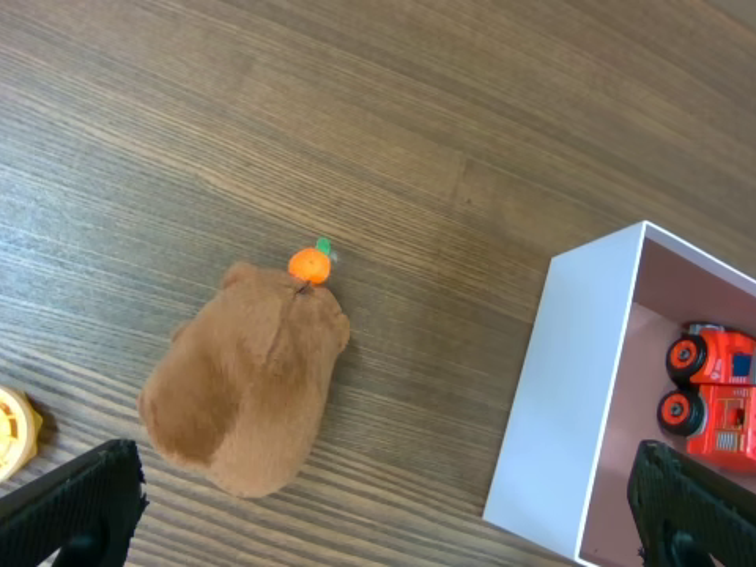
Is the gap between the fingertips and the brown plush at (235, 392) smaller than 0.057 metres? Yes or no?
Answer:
no
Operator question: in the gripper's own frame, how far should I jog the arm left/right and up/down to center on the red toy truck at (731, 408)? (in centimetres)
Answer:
22.8 centimetres right, then 15.0 centimetres down
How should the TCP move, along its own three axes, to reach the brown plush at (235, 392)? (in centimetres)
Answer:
6.5 centimetres left, then 6.5 centimetres down, then 10.5 centimetres forward
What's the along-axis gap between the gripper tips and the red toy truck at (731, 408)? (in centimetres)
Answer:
about 19.6 centimetres
